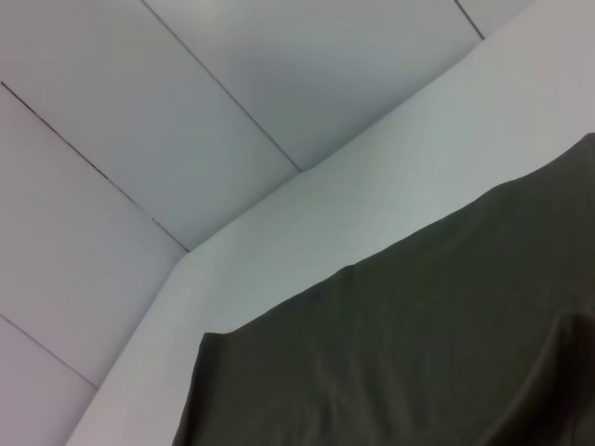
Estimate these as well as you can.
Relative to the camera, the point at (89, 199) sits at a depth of 119 cm.
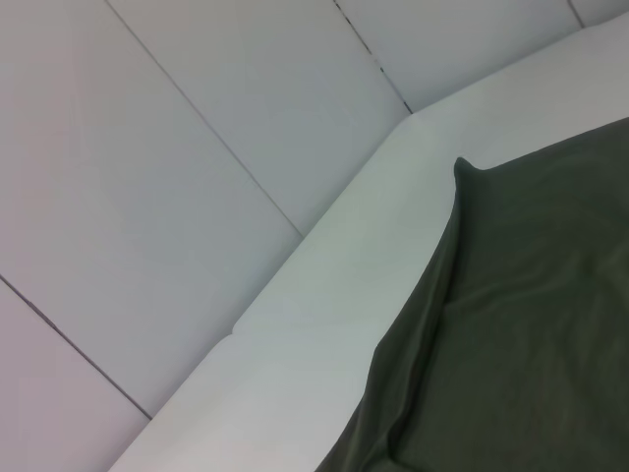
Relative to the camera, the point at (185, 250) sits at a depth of 93 cm.
